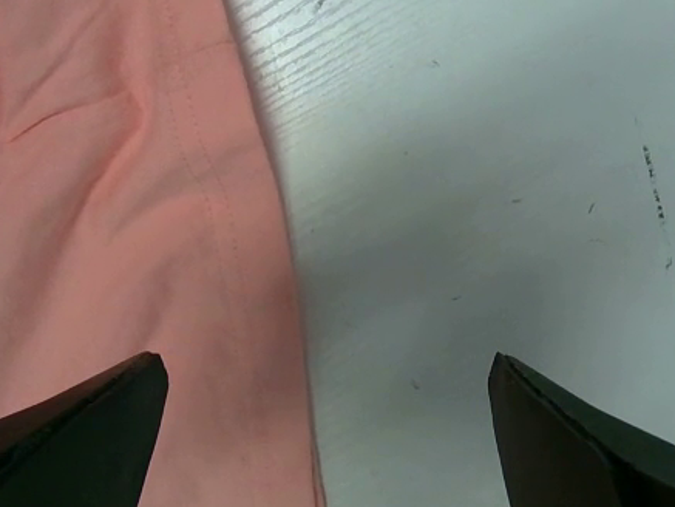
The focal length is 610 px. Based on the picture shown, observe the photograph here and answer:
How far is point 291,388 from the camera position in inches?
8.68

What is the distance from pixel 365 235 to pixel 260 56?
66mm

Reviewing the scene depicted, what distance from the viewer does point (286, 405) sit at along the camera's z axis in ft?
0.729

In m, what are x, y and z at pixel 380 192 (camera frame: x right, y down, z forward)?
(0.015, -0.020, 0.205)

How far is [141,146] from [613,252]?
0.164 m

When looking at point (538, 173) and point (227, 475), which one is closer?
point (538, 173)

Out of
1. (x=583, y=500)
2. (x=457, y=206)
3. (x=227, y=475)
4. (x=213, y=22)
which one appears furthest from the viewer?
(x=227, y=475)

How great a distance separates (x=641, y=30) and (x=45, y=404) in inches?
7.81

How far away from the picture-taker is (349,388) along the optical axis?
22.2 centimetres

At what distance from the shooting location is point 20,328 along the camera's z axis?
8.38 inches

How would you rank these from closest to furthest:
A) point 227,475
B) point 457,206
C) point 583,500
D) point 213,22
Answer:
point 583,500 → point 213,22 → point 457,206 → point 227,475

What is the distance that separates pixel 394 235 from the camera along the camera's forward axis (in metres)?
0.209

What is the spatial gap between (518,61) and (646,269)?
87mm

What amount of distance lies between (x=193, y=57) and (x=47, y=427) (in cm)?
12.6

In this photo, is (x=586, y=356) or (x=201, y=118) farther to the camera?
(x=586, y=356)

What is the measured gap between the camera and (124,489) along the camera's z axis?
12.2cm

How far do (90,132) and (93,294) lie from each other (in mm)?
55

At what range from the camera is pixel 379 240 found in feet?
0.686

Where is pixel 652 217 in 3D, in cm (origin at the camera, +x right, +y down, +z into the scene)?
(10.9, -1.3, 20.8)

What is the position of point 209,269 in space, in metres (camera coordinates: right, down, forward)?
(-0.044, 0.006, 0.208)

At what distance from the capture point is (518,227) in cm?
20.8

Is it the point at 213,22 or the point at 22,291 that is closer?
the point at 213,22

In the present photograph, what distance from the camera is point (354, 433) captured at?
226 mm
